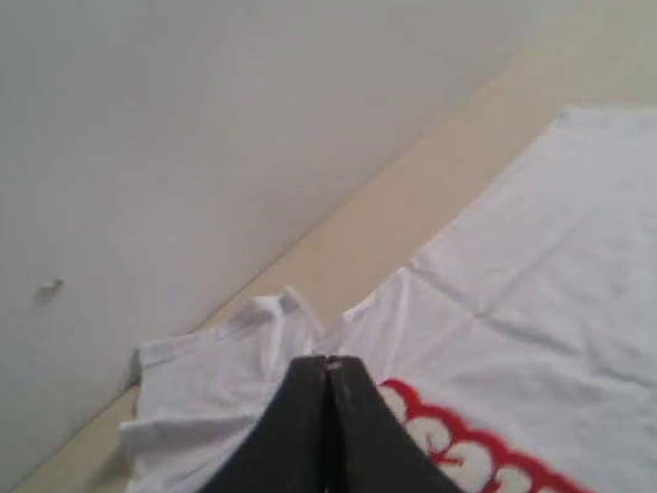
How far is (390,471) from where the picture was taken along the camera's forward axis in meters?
0.078

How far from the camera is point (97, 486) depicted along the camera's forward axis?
493mm

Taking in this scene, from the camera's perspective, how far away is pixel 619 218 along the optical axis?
1.632 feet

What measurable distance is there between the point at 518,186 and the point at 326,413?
541 millimetres

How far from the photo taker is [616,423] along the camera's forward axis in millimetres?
345

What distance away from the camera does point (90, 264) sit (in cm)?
53.7

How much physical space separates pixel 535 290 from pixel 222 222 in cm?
30.9

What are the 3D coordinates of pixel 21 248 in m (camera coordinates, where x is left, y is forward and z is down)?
(0.248, 0.497, 0.001)

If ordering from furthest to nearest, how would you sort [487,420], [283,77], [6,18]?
1. [283,77]
2. [6,18]
3. [487,420]

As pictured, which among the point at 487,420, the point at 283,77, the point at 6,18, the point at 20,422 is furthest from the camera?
the point at 283,77

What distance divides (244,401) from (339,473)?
42.9 cm

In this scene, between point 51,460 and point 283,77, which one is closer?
point 51,460

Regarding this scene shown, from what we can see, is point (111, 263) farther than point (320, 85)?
No

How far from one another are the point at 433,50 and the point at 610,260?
39.8 cm

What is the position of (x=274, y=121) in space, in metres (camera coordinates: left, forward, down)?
(0.056, 0.628, -0.129)

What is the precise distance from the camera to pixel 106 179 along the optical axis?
20.83 inches

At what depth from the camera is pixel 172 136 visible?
1.836 feet

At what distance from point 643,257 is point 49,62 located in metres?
0.472

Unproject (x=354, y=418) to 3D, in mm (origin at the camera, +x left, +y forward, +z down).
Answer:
(-4, 91, 25)

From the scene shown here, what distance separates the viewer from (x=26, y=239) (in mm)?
498

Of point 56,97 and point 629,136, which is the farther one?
point 629,136

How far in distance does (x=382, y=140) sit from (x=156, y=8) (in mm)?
310

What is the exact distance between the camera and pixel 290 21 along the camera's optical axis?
2.014 feet
